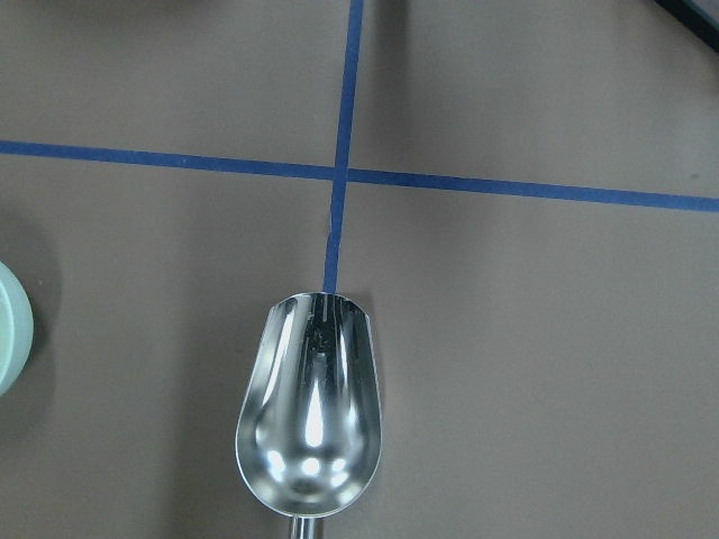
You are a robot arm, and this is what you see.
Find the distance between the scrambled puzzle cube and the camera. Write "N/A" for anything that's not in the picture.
N/A

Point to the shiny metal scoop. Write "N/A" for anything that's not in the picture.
(309, 410)

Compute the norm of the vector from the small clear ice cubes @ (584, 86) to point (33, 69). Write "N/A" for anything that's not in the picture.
N/A

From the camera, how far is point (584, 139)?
38 centimeters

